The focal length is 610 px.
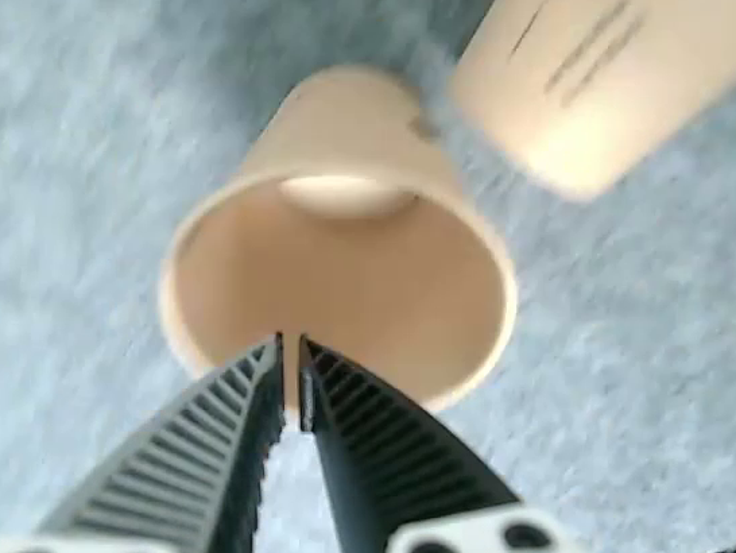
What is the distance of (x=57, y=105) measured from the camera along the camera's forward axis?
0.617 ft

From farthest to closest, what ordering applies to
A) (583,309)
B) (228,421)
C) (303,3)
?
1. (583,309)
2. (303,3)
3. (228,421)

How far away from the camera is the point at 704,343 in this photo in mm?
237

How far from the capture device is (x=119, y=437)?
0.780 ft

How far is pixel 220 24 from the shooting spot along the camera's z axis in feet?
0.597

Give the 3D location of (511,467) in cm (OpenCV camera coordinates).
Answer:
(5.9, 7.8, 25.4)

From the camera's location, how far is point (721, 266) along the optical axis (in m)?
0.225

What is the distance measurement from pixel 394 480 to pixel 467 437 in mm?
162

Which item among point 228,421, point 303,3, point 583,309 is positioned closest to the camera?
point 228,421

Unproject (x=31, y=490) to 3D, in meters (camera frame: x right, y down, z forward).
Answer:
(-0.135, 0.086, 0.245)

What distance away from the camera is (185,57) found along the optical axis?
0.185 m

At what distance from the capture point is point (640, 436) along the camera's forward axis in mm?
252

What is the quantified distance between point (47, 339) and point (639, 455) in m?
0.235

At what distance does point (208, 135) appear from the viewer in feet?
0.638

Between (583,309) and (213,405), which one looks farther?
(583,309)

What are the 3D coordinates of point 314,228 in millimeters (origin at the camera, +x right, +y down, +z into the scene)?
(-18, -16, 200)

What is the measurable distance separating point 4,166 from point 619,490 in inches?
10.41

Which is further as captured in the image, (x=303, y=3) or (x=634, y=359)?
(x=634, y=359)

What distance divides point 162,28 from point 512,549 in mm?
171

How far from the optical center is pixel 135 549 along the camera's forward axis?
73 millimetres

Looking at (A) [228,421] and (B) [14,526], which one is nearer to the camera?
(A) [228,421]

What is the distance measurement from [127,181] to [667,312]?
0.198 m
